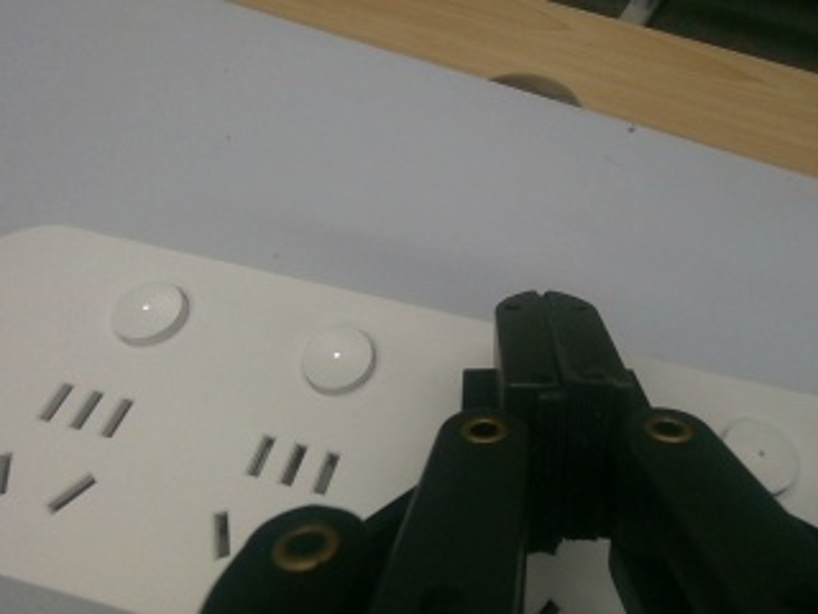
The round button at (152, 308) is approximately 0.014 meters in width.
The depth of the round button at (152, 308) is 0.111 meters.
